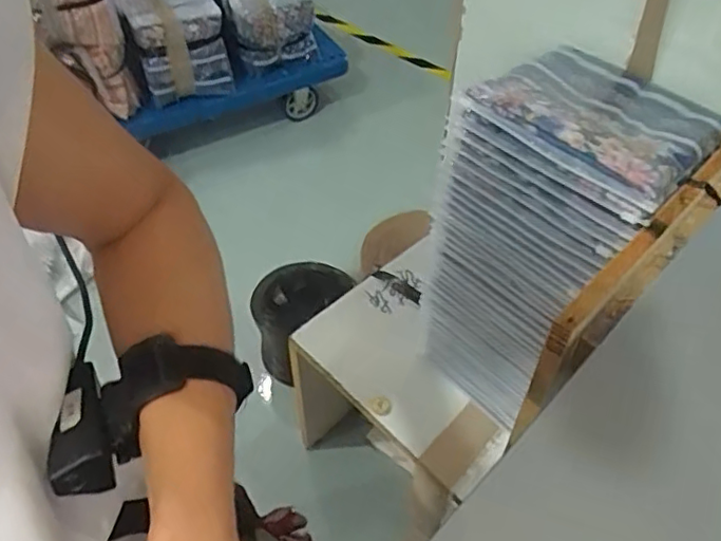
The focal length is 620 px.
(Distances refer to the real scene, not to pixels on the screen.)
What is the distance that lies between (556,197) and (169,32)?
1123mm

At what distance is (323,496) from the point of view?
1021 mm

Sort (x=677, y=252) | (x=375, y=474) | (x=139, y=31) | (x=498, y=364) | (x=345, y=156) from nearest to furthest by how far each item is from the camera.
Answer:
(x=677, y=252), (x=498, y=364), (x=375, y=474), (x=139, y=31), (x=345, y=156)

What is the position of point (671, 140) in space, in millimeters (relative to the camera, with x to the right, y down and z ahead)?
(268, -112, 531)

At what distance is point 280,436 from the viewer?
1068 mm

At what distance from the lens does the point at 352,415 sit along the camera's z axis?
3.780 ft

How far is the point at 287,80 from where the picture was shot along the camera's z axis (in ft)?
5.202

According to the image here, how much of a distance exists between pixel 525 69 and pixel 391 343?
1.395 feet

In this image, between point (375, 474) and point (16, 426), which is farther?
point (375, 474)

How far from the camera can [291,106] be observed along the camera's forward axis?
1.646 metres

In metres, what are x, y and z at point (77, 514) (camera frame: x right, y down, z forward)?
(-0.162, 0.139, 0.362)

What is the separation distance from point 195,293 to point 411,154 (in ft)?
3.917

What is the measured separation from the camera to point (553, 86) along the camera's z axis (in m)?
0.571

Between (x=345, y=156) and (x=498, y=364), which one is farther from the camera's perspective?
(x=345, y=156)

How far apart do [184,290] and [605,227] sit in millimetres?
337

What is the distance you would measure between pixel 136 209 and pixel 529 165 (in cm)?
32.9

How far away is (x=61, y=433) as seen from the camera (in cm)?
33.6

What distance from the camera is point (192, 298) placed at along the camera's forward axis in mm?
376

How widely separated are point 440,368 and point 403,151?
2.662ft

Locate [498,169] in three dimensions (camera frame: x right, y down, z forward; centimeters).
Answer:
(12.6, -9.2, 56.4)

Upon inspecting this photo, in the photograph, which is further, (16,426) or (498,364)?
(498,364)

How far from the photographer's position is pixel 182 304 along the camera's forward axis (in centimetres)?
37.4

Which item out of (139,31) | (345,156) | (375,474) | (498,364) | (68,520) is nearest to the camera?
(68,520)
